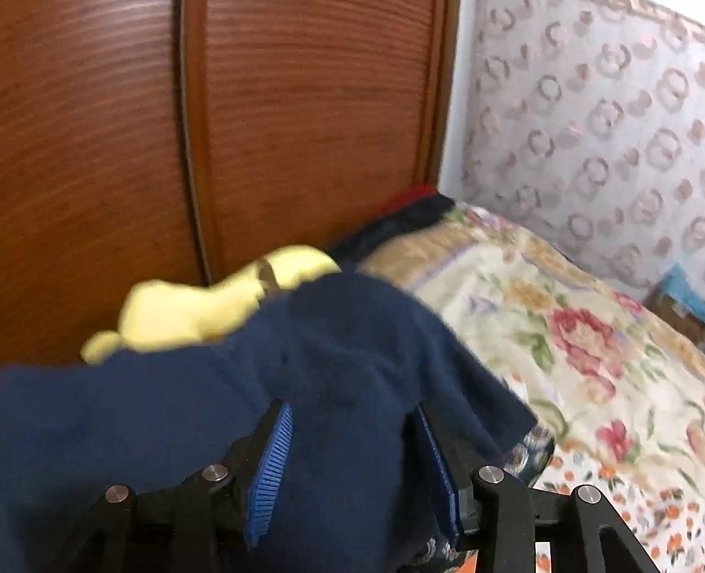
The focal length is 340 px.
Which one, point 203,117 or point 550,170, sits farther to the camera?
point 550,170

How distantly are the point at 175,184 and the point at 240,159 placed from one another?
0.134 metres

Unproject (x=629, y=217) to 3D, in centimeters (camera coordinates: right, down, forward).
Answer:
(132.8, -37.4, 122.4)

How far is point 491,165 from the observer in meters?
1.723

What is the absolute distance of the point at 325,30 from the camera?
57.6 centimetres

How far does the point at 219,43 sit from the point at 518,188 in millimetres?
1641

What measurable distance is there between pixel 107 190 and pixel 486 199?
6.034ft

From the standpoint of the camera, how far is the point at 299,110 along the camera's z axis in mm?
645

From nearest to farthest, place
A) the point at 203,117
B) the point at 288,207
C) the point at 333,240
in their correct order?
the point at 203,117, the point at 288,207, the point at 333,240

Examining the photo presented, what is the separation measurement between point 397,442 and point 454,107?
80.38 inches

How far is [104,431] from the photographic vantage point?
93 millimetres

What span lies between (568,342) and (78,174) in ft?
3.514

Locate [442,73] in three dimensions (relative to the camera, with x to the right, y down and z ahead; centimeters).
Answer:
(26.2, -63.7, 84.9)

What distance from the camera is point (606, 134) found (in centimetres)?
116.6

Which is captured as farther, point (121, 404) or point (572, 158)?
point (572, 158)

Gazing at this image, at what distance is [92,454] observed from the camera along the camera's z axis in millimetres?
85

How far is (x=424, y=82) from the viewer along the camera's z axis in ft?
2.752

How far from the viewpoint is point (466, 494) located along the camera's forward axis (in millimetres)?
64

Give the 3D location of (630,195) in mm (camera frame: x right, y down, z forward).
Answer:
(1312, -474, 1183)

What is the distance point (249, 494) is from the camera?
0.064m

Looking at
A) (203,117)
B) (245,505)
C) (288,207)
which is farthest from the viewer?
(288,207)

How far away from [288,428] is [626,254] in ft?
6.011
